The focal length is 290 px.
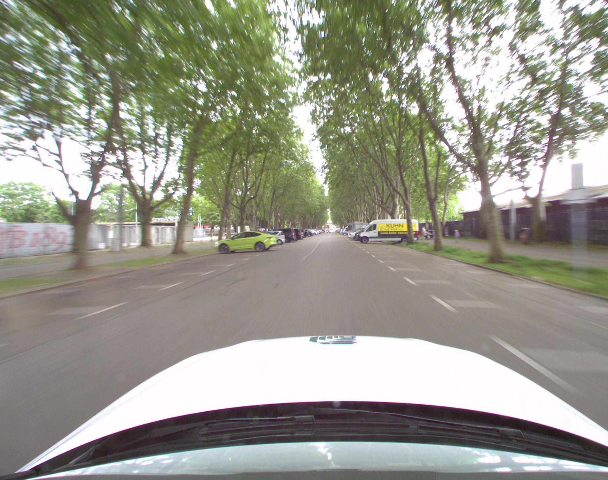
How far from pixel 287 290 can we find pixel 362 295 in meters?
1.95

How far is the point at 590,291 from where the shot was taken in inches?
269

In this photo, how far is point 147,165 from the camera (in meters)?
29.8

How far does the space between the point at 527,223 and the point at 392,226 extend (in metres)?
12.1

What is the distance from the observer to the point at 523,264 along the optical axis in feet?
35.4

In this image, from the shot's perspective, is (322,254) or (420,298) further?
(322,254)

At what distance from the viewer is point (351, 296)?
6.45m

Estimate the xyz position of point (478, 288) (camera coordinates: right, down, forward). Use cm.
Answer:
(458, 127, 720)

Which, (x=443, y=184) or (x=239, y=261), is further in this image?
(x=443, y=184)

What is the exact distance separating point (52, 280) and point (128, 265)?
4170mm

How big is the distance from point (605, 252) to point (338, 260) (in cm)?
1240

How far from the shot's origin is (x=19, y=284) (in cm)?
1055

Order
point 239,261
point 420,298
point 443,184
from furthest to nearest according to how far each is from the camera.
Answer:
point 443,184
point 239,261
point 420,298

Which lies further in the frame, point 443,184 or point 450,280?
point 443,184

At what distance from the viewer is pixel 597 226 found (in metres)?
15.3

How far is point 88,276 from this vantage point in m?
12.1

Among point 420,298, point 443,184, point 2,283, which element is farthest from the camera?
point 443,184

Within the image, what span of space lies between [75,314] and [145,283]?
144 inches

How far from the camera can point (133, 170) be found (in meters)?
32.7

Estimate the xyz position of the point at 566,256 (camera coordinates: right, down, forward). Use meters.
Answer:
(11.71, 0.72, 11.82)

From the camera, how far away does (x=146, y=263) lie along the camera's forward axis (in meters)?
16.3

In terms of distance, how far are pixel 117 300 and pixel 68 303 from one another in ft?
3.64

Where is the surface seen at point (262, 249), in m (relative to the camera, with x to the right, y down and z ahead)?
(-2.97, 0.63, 21.84)
